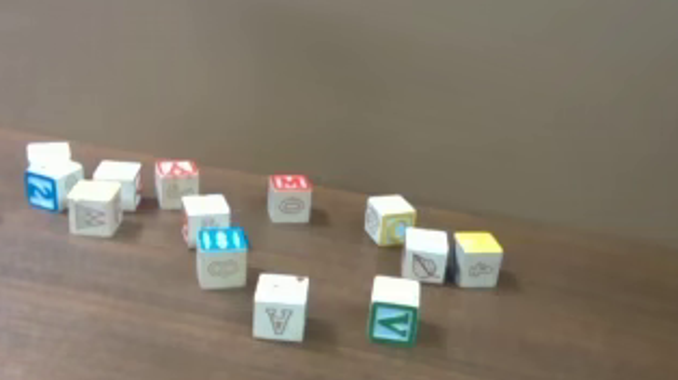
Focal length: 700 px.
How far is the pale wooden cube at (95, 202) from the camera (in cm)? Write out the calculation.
Actual size ≈ 4.0 cm
Edge pixels: (95, 182), (95, 236)
Size in the image = 236 - 182 = 54 px
Distance from the camera = focal length · actual size / size in the image = 700 · 4.0 / 54 = 51.9 cm
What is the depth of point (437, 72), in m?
0.598
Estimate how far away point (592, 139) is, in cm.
60.5
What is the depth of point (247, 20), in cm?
60.1
